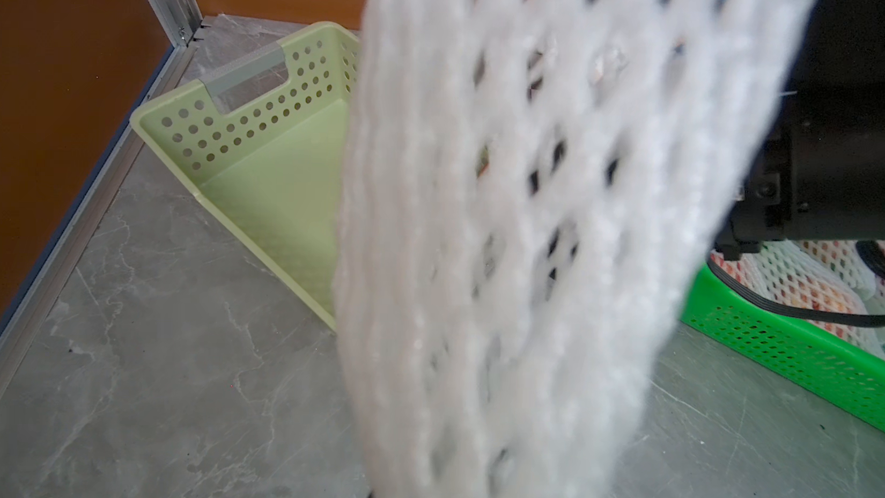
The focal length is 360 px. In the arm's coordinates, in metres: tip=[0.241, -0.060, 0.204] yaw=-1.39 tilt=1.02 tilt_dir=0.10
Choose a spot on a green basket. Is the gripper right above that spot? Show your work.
Green basket: at (821, 367)
Where the gripper would land: (419, 484)
Gap right in the image ~ 0.307 m
Gap up in the image ~ 0.072 m
Image right, in the arm's axes = (cos(yaw), sin(yaw)) = (cos(-1.39), sin(-1.39)) = (0.180, -0.984)
Image up, in the arm's axes = (-sin(yaw), cos(yaw)) = (0.984, 0.180)
Move = gap right * image right + gap up * image up = 0.307 * (0.180, -0.984) + 0.072 * (0.984, 0.180) = (0.126, -0.289) m
Target = tip + move = (0.241, -0.060) + (0.126, -0.289) = (0.367, -0.349) m
Distance to move = sqrt(0.126**2 + (-0.289)**2) = 0.315 m
Lined up (within 0.02 m)? 0.315 >= 0.02, so no
